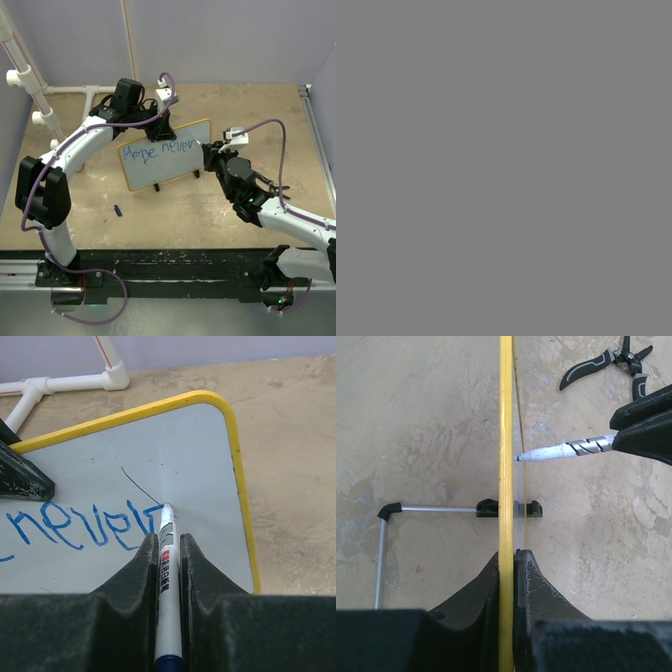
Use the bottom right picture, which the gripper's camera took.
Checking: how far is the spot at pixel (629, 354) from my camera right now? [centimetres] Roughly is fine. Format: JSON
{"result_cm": 42}
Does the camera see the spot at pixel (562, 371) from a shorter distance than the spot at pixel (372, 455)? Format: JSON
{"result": false}
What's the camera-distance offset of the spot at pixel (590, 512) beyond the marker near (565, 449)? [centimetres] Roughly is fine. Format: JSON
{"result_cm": 18}
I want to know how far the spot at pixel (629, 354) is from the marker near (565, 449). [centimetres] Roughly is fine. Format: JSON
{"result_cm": 33}
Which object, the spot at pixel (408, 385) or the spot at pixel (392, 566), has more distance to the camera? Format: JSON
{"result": "spot at pixel (408, 385)"}
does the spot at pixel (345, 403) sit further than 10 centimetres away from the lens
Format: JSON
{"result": true}
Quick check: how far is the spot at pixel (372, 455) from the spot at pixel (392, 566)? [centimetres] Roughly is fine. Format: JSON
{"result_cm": 12}
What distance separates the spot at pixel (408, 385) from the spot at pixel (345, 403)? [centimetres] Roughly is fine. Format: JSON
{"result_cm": 7}
